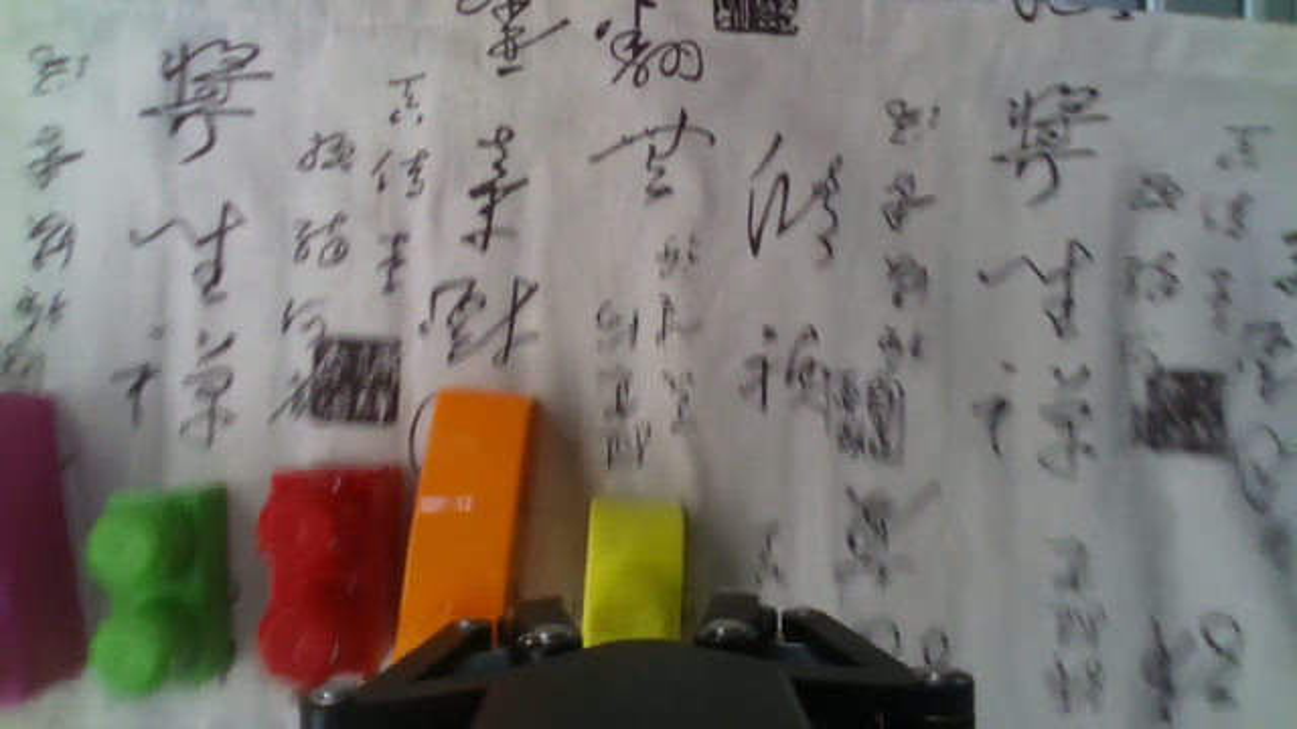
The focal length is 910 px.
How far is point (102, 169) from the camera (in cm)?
32.3
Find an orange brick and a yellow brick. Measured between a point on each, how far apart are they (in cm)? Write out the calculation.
Orange brick: pixel (467, 517), depth ~ 29.0 cm
Yellow brick: pixel (635, 572), depth ~ 28.2 cm
Difference across the image ~ 5.6 cm
Depth difference = 29.0 - 28.2 = 0.8 cm
Total distance = sqrt(difference across the image**2 + depth difference**2) = sqrt(5.6**2 + 0.8**2) = 5.7 cm
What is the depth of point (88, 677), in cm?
31.3
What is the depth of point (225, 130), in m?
0.33
